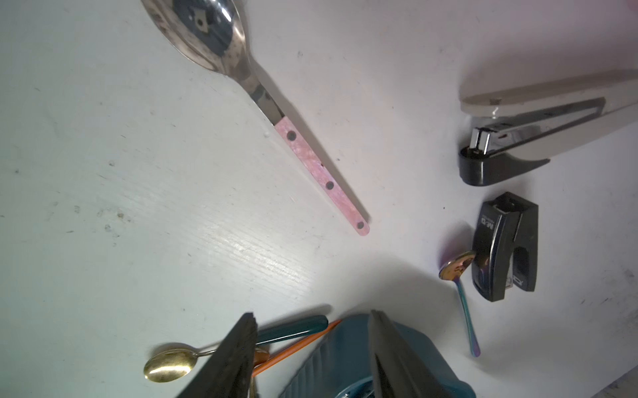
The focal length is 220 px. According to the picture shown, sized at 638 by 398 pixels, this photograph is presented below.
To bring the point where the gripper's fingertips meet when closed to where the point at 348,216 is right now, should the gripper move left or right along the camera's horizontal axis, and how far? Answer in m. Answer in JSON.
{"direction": "right", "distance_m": 0.027}

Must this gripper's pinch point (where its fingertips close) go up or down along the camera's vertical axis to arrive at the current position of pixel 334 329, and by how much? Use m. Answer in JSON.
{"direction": "down", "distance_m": 0.083}

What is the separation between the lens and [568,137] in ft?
0.552

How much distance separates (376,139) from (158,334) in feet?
0.861

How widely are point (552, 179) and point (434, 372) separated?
0.204m

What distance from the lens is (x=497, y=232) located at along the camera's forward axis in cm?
19.6

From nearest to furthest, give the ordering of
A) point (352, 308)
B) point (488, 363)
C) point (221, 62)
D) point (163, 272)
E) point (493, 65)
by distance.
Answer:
point (221, 62), point (493, 65), point (163, 272), point (352, 308), point (488, 363)

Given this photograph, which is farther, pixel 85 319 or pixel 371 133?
pixel 85 319

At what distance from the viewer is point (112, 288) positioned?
0.619 ft

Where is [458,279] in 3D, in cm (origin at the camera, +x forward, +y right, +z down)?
(24.1, 15.3, 8.4)

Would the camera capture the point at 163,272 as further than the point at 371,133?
Yes

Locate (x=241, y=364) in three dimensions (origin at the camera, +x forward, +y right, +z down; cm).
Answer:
(7.8, -2.6, 5.5)

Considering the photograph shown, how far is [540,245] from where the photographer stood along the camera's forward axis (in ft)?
0.801

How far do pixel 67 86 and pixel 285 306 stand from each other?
8.76 inches

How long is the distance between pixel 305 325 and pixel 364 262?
0.278 feet

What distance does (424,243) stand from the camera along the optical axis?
21.8 cm

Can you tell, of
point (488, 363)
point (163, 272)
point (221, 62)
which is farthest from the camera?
point (488, 363)

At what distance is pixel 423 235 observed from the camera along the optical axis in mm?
214

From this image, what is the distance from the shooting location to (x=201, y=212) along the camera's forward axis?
0.174 metres

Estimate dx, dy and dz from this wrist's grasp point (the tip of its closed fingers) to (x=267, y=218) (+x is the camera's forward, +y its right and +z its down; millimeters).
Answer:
(88, -40, -34)

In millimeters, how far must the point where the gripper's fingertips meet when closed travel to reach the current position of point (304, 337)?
177

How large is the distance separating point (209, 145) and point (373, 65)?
0.408ft

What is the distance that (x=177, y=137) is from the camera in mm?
151

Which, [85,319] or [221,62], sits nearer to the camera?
[221,62]

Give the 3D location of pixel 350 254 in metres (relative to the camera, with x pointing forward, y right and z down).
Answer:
(0.209, 0.032, 0.051)

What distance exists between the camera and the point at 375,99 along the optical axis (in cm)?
16.0

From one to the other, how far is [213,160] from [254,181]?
32 mm
